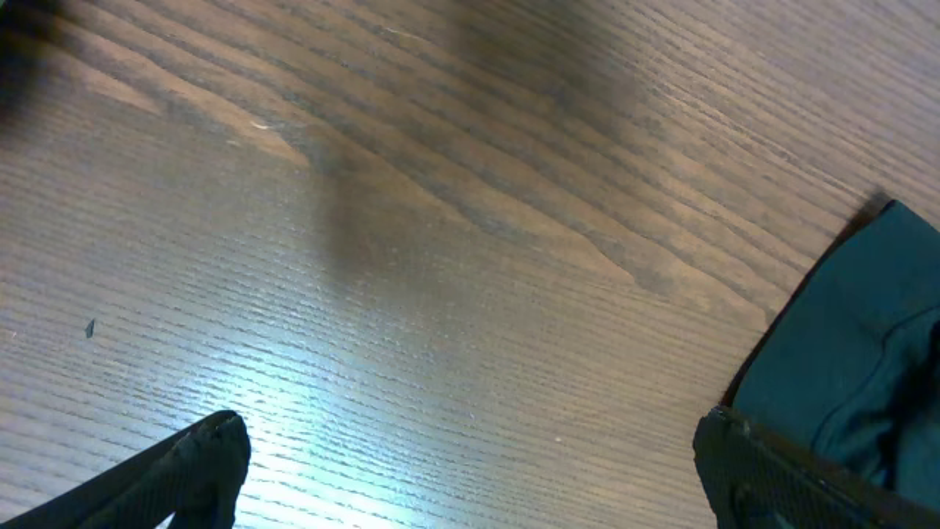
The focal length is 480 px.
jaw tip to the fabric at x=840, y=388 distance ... 26.1 centimetres
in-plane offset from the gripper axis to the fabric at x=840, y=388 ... right 20.1 centimetres, down 10.1 centimetres
